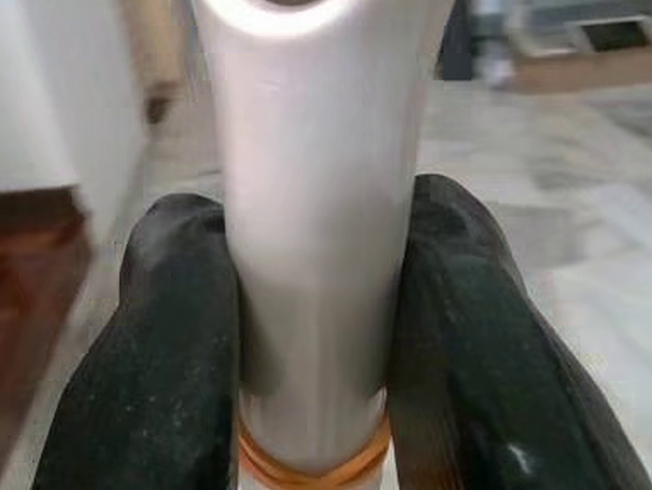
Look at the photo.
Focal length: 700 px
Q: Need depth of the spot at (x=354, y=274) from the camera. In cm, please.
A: 8
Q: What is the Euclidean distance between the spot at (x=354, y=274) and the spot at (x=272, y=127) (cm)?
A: 2
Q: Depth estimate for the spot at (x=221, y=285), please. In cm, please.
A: 7
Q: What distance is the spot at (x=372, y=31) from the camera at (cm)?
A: 6
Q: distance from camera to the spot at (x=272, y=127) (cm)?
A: 7
